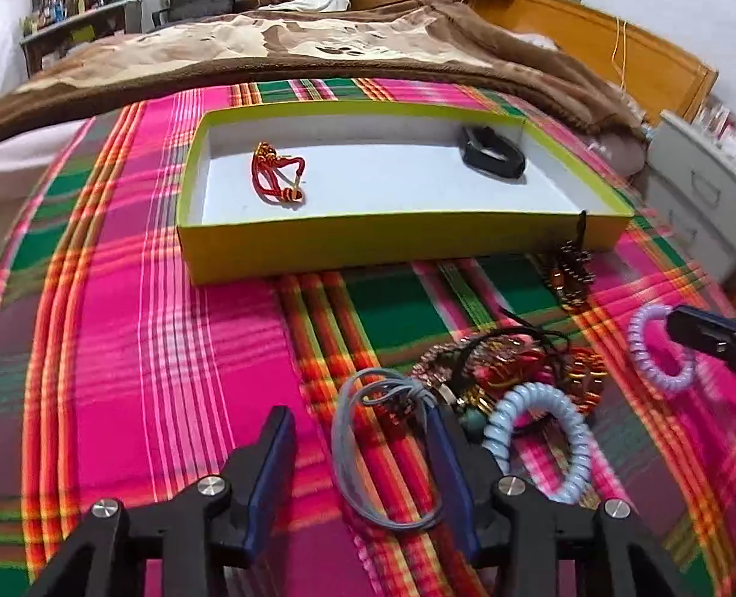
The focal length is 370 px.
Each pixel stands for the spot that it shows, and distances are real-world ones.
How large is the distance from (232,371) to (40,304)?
12.2 centimetres

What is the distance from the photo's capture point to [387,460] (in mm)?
120

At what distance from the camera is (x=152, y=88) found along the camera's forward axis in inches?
16.37

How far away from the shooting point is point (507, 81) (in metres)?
0.59

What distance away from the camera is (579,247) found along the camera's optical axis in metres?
0.19

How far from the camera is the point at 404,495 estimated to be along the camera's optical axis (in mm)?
112

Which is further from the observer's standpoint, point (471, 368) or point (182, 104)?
point (182, 104)

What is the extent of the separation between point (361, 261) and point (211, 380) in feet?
0.29

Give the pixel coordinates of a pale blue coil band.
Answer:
(546, 447)

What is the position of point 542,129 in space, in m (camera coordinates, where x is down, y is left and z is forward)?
(-0.211, -0.215, 0.387)

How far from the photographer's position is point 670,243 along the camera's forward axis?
0.892 ft

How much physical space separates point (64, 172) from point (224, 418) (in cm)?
27.1

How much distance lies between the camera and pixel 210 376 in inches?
5.21

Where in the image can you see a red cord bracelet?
[278, 180]

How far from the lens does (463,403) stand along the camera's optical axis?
0.13 metres

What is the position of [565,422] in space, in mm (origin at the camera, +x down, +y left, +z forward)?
(48, -79, 126)

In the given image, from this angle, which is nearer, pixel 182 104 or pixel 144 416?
pixel 144 416

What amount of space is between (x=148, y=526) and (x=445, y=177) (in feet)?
0.85

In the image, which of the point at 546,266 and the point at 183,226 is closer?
the point at 183,226
